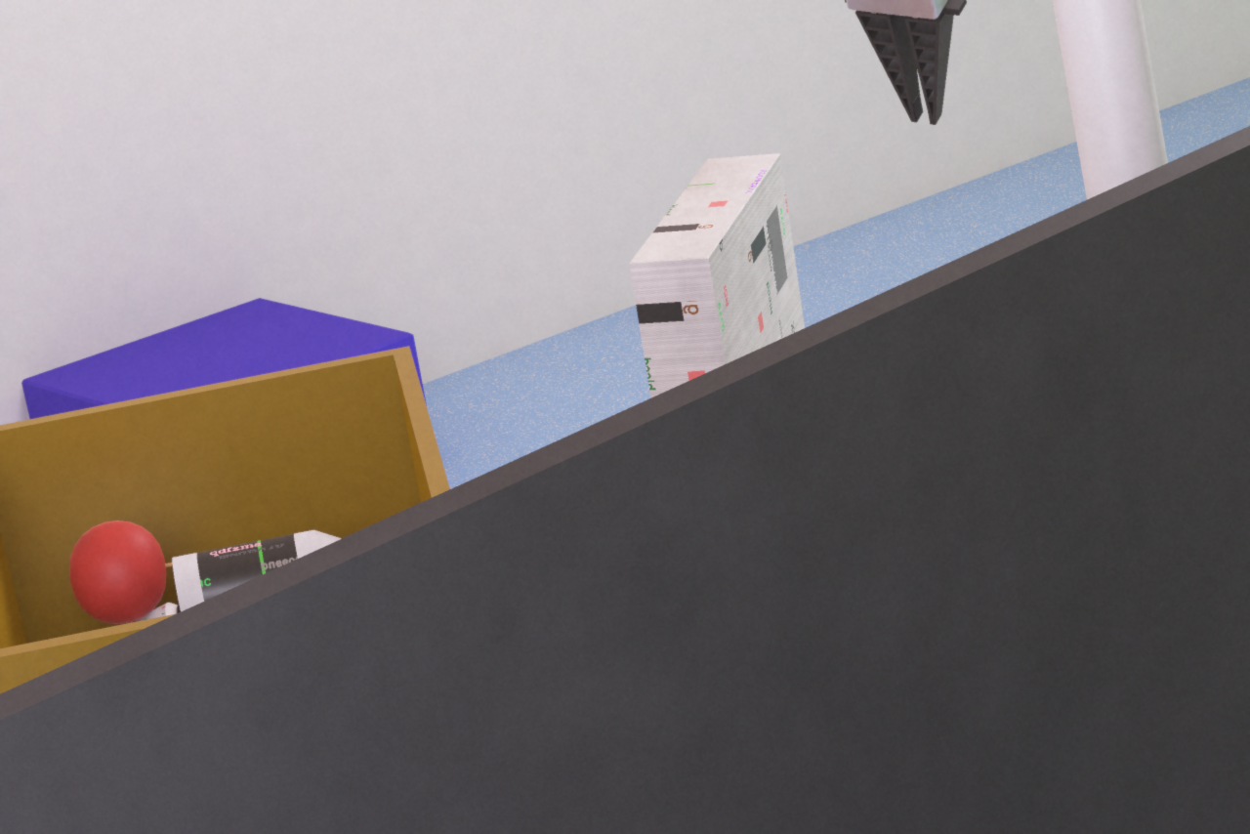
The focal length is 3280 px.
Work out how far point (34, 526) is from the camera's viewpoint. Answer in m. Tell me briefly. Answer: Roughly 2.17 meters.
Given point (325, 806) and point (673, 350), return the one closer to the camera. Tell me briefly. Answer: It looks like point (325, 806) is nearer.
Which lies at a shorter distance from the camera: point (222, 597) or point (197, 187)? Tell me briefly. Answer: Point (222, 597) is in front.
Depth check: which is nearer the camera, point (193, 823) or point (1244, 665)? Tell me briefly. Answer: It looks like point (193, 823) is nearer.
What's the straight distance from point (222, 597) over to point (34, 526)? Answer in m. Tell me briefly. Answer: Best guess: 0.97 meters.
